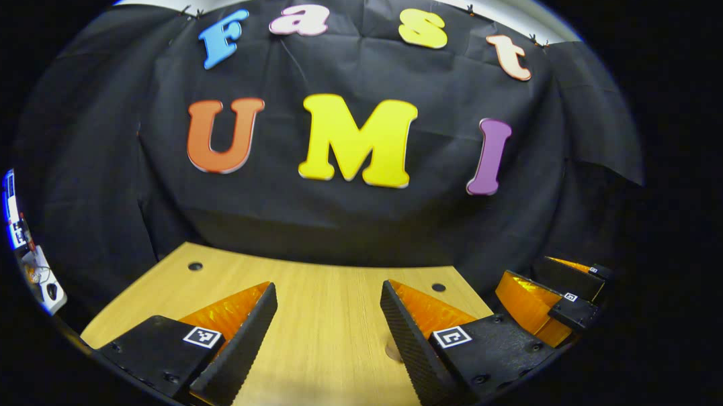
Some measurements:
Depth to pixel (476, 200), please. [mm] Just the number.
524
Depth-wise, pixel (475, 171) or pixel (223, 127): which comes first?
pixel (223, 127)
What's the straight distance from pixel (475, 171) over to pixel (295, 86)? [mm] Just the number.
487
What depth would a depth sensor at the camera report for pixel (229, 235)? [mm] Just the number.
470
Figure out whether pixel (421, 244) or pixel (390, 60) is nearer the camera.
pixel (390, 60)
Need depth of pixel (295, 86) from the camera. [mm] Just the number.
388
